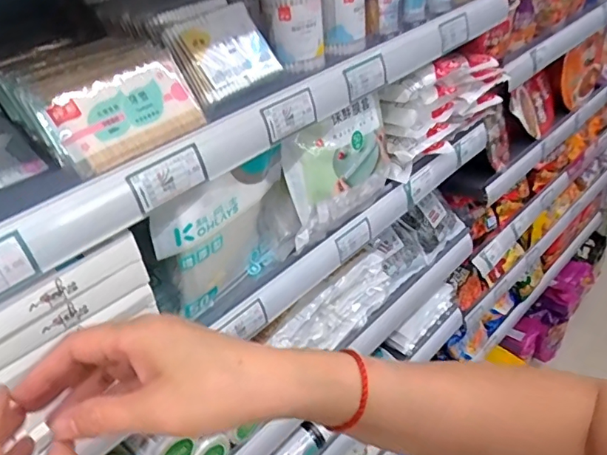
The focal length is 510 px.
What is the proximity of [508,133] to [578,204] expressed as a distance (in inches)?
30.19

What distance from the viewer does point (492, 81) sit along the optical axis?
84.2 cm

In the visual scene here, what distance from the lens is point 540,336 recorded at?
1.655 meters

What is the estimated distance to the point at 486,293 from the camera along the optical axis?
1.308 metres

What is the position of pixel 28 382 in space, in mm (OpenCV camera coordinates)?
(-149, 84, 273)

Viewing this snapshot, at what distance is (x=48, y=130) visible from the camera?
359 mm

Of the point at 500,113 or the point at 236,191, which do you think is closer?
the point at 236,191

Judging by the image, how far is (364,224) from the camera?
669 millimetres

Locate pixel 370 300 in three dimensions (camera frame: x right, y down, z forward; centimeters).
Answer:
(10.6, 11.5, 79.5)

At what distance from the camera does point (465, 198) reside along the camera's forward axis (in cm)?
109.8

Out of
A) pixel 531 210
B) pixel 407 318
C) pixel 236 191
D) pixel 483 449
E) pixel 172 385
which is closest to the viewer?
pixel 172 385

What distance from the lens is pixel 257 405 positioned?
257 millimetres

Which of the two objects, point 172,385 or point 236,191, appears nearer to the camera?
point 172,385

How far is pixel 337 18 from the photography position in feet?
1.688

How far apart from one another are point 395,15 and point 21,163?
426 mm

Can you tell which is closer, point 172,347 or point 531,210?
point 172,347

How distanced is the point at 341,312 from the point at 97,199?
0.456 meters

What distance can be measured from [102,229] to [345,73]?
0.948ft

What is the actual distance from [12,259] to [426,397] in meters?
0.274

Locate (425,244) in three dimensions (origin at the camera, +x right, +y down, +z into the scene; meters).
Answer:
(0.228, 0.031, 0.943)

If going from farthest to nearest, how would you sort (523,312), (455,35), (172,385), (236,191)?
1. (523,312)
2. (455,35)
3. (236,191)
4. (172,385)

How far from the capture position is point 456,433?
0.297m

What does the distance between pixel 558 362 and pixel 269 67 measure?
1723mm
